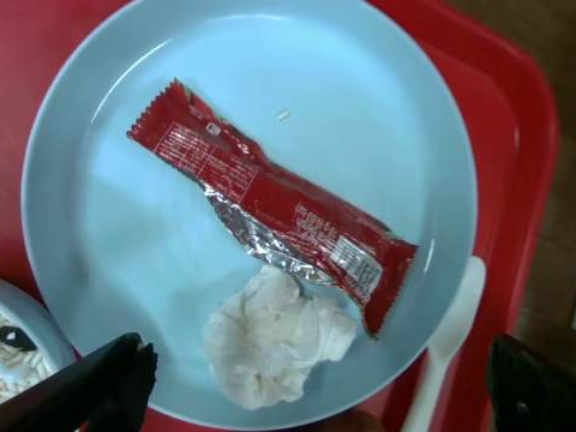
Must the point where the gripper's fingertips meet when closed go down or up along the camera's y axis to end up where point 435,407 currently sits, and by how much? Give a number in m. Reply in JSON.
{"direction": "down", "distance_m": 0.069}

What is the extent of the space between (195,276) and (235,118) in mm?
70

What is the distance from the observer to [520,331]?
21.9 cm

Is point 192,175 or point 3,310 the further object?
point 192,175

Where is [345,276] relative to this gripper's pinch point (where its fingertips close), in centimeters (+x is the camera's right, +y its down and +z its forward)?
(1.8, -0.8, 7.3)

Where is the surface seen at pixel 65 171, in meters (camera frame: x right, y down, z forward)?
(-0.082, -0.017, 0.151)

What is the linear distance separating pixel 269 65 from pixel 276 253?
0.270 ft

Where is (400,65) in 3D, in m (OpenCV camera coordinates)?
(0.052, -0.070, 0.177)

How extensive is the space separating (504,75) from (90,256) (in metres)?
0.218

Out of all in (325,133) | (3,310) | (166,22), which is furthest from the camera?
(325,133)

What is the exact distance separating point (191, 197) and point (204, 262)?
2.8 centimetres

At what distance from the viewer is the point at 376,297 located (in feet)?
0.573

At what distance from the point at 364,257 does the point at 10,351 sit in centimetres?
14.2

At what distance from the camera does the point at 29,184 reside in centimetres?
13.9

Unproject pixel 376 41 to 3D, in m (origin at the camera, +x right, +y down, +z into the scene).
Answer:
(0.040, -0.079, 0.173)

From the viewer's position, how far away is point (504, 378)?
83 millimetres

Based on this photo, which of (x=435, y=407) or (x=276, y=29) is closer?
(x=276, y=29)

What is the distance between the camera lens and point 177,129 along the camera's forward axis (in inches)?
6.06

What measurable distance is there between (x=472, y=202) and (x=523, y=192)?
0.150 feet

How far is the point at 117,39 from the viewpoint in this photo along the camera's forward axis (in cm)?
14.7

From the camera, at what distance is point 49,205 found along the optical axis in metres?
0.147

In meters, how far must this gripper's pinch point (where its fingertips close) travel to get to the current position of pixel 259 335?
0.075

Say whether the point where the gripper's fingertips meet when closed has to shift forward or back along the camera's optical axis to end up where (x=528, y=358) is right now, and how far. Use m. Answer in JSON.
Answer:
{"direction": "back", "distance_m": 0.021}

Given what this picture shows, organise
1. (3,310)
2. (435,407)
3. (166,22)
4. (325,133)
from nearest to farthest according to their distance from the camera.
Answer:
(3,310) < (166,22) < (325,133) < (435,407)

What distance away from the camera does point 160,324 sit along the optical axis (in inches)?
6.53

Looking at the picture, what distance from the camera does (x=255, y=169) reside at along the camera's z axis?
160mm
